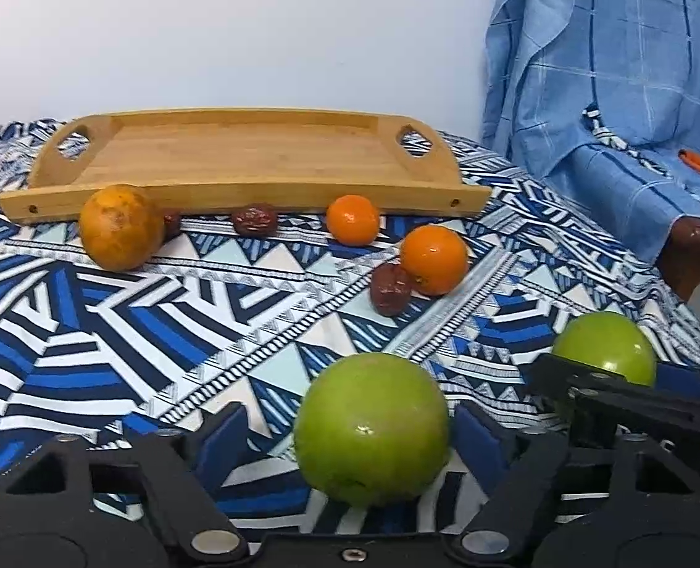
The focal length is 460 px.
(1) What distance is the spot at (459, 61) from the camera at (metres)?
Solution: 0.704 metres from the camera.
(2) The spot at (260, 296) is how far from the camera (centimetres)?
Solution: Depth: 24.7 centimetres.
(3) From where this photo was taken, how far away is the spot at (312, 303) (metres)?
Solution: 0.246 metres from the camera.
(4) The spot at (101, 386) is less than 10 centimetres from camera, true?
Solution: Nope
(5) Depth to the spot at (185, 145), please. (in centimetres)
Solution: 42.2 centimetres.
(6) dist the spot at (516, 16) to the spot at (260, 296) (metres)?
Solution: Approximately 0.669 metres.
